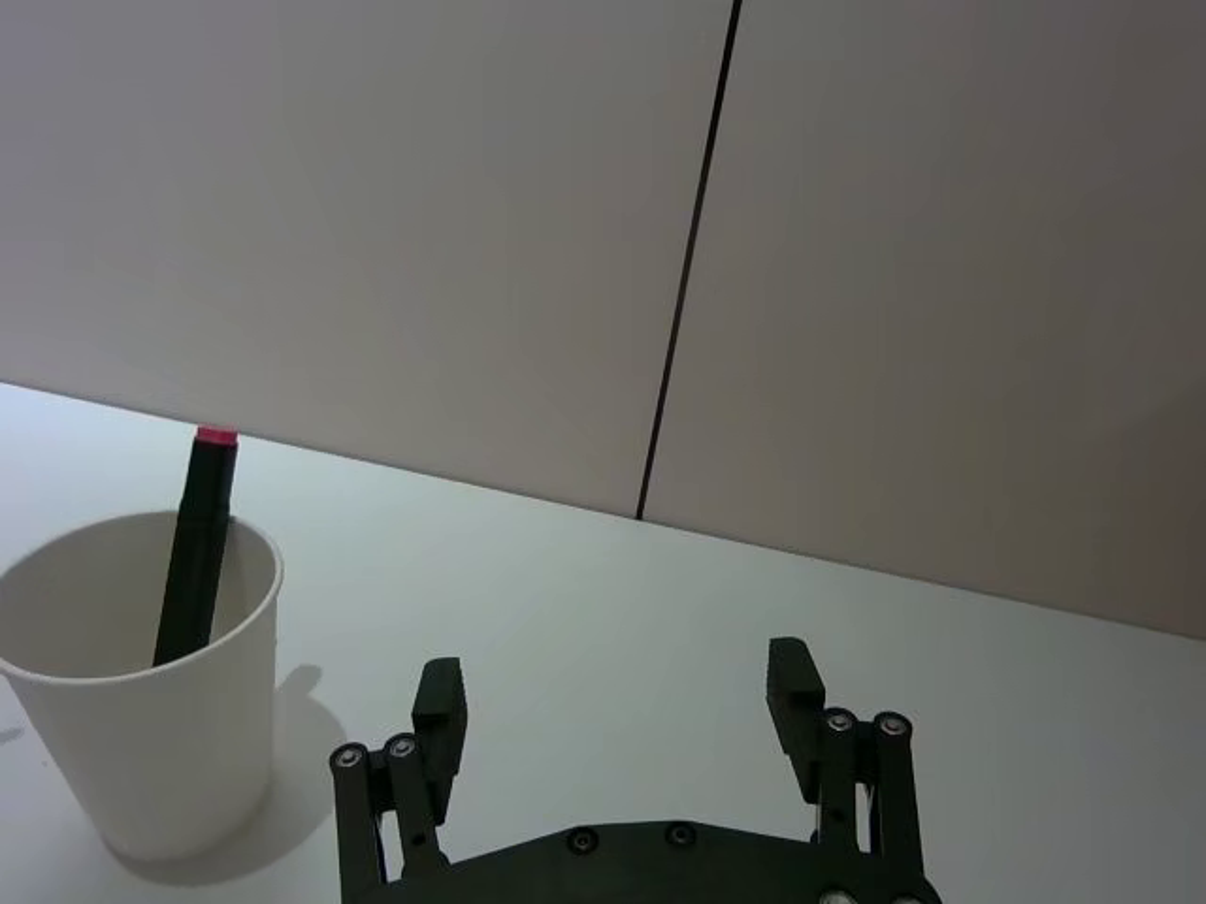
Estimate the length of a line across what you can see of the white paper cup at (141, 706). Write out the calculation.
Physical size ≈ 14.7 cm
Endpoints: (141, 515), (141, 861)
Size in pixels = 861 − 515 = 346 px
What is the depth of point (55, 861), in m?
0.31
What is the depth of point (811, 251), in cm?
47.8
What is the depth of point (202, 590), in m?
0.31
